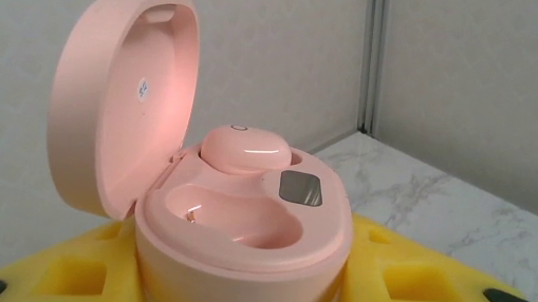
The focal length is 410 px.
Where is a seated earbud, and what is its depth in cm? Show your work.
Pixel: (234, 149)
Endpoints: (201, 150), (290, 150)
Size in the image = 290 - 201 = 89 px
True size ~ 2.0 cm
Distance = focal length * true size / size in the image = 410 * 2.0 / 89 = 9.2 cm
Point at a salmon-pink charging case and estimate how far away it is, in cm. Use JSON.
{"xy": [243, 246], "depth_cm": 6.1}
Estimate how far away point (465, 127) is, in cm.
83.8
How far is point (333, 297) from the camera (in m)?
0.069
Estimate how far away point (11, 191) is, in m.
0.574
